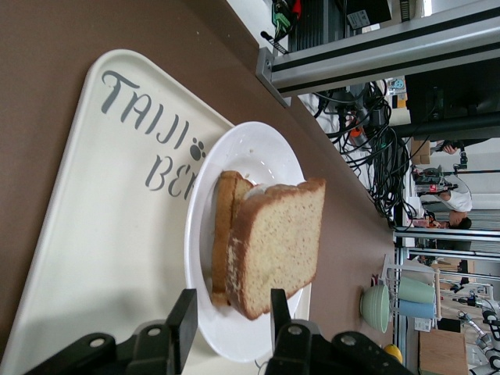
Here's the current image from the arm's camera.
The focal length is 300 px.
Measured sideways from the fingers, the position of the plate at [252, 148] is 0.01 meters right.
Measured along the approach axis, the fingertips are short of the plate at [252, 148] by 0.14 meters.
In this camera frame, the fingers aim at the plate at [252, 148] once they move up.
